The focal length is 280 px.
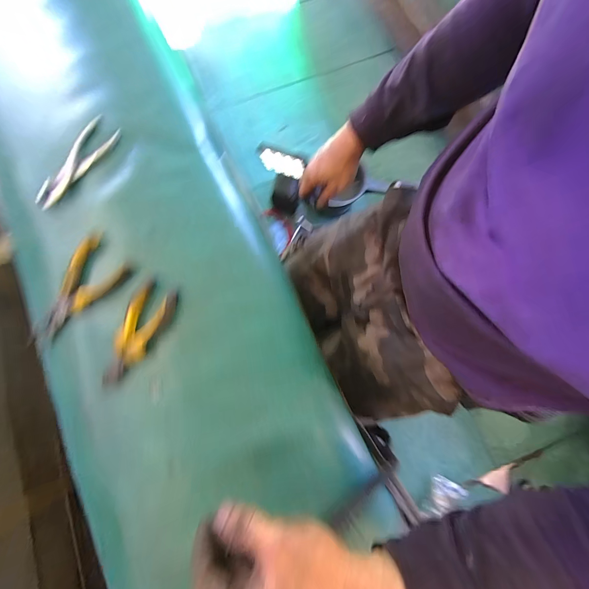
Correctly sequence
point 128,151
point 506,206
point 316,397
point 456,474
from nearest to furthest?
point 506,206, point 316,397, point 128,151, point 456,474

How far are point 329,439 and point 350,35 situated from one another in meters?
1.20

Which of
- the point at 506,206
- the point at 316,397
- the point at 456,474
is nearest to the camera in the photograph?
the point at 506,206

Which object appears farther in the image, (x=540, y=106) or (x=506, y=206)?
(x=506, y=206)

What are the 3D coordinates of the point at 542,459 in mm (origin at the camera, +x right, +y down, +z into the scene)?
(601, 400, 671)

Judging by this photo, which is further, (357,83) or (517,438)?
(357,83)

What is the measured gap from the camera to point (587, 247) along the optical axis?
161mm

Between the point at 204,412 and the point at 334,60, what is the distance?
43.24 inches

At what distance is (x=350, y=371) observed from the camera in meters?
0.50

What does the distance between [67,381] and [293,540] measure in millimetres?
329

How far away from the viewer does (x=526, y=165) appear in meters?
0.18

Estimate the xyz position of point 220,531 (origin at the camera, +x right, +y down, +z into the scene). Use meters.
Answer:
(-0.059, 0.190, 0.222)

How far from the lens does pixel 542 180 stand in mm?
175

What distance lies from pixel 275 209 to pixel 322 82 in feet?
1.58

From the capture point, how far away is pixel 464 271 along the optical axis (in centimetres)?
24.3

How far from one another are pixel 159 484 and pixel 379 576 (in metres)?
0.26

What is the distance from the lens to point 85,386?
0.35m

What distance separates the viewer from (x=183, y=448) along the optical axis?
0.34m

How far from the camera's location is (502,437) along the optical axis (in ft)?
2.22

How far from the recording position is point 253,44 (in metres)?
0.91

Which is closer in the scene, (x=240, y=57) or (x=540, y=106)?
(x=540, y=106)

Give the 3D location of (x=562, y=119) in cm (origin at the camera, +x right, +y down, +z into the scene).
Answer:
(15.4, -10.1, 16.0)

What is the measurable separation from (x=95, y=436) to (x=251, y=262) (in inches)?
11.51
